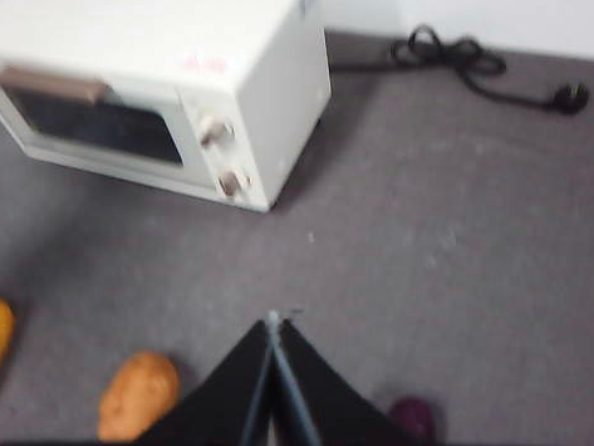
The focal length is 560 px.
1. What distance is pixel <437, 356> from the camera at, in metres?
About 0.533 m.
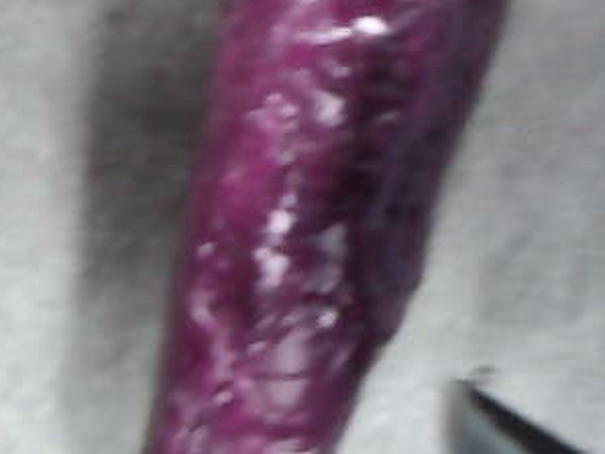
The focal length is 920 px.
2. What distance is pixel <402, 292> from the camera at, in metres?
About 0.134 m.
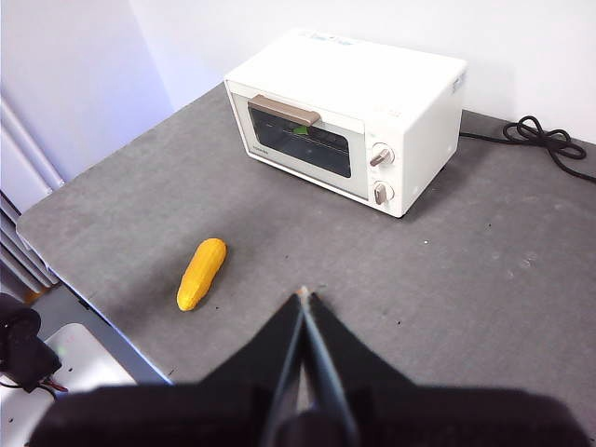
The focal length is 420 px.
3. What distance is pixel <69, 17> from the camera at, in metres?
About 1.347 m.
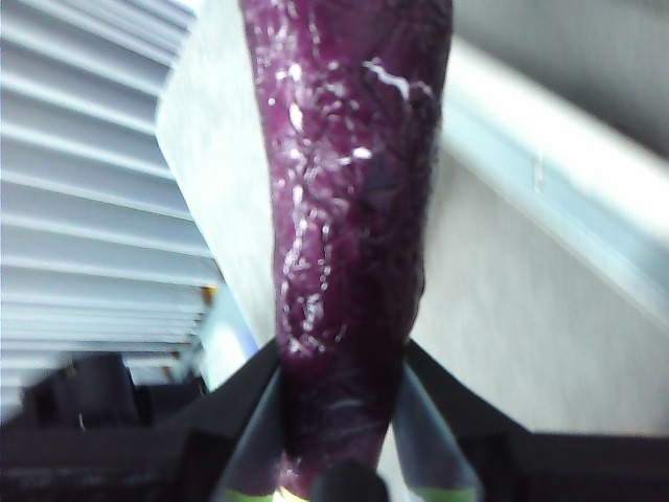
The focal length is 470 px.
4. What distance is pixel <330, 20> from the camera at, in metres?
About 0.074 m.
